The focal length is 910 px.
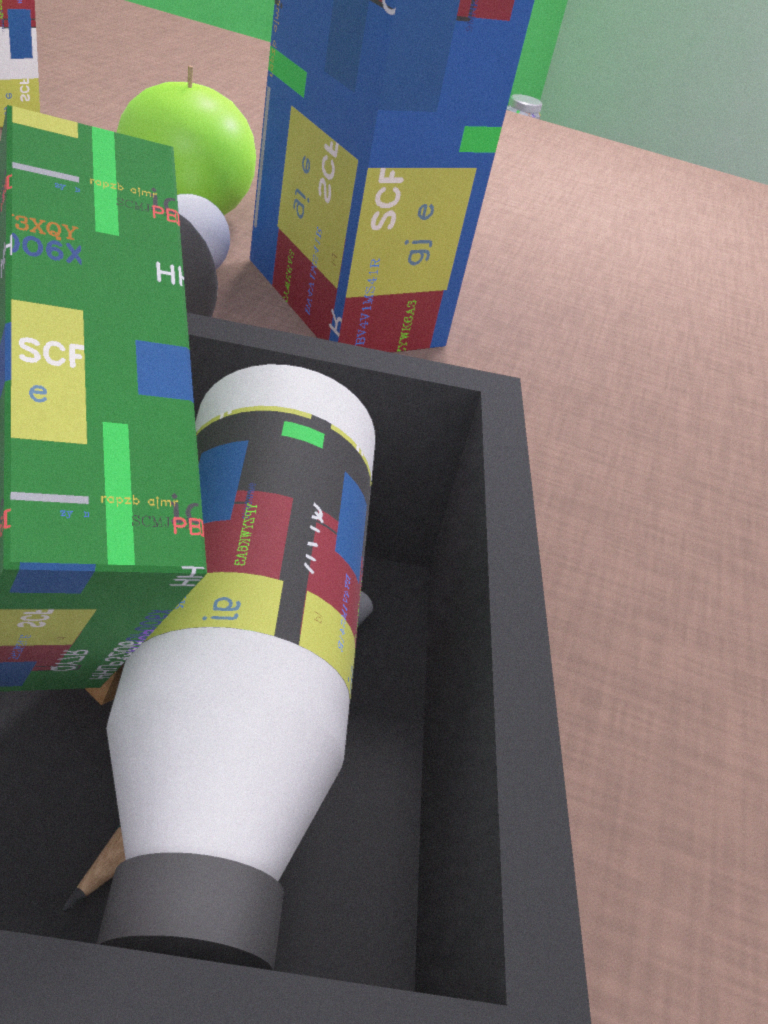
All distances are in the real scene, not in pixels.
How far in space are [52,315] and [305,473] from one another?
0.228 ft

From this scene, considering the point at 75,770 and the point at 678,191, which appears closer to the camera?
the point at 75,770

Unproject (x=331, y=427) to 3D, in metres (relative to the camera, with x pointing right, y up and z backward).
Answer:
(-0.012, 0.020, -0.213)

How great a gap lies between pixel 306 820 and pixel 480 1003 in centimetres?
4.8

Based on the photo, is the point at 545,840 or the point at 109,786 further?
the point at 109,786

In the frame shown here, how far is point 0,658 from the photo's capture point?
0.167 meters

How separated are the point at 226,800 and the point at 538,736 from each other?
59mm

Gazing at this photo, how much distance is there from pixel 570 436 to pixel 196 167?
0.773 feet

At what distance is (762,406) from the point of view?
46.5 cm

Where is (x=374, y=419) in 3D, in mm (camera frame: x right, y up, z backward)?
(-3, 28, -278)

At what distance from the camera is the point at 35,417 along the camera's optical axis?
13.6cm

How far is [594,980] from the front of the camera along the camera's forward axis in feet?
0.712

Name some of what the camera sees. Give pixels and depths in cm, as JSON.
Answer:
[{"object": "bottle", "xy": [244, 673], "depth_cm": 16.4}]

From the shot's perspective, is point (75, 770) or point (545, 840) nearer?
point (545, 840)

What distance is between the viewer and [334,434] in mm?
212

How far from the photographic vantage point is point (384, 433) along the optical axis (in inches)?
11.06

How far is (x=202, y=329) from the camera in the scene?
267 millimetres

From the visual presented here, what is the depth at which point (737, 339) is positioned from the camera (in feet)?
1.719
